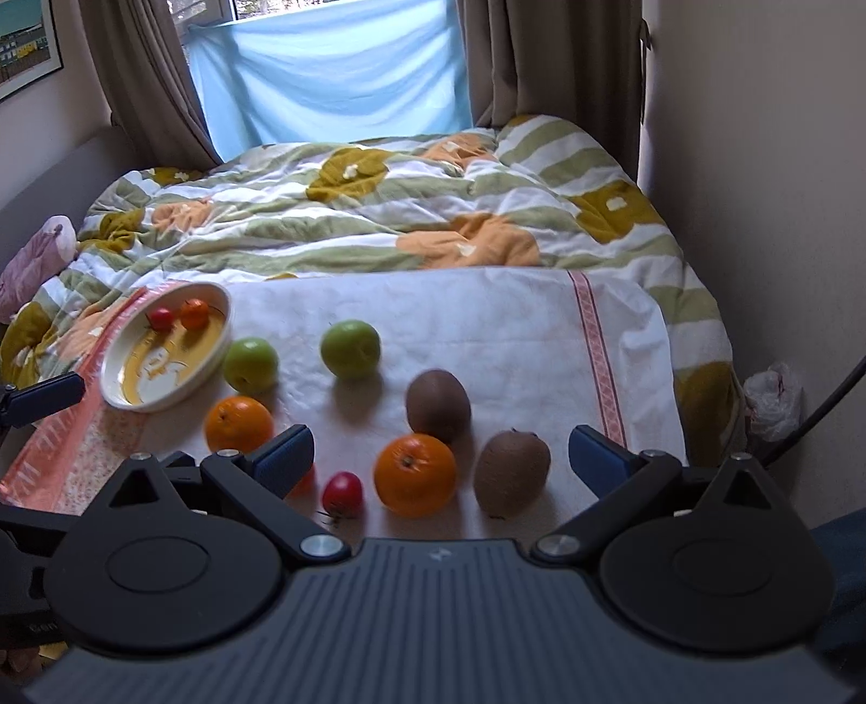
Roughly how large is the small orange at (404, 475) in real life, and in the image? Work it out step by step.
True size ≈ 5.6 cm
Endpoints: (373, 475), (456, 475)
Apparent size = 456 − 373 = 83 px
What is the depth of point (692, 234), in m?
0.959
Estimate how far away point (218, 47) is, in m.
1.175
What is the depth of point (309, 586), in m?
0.044
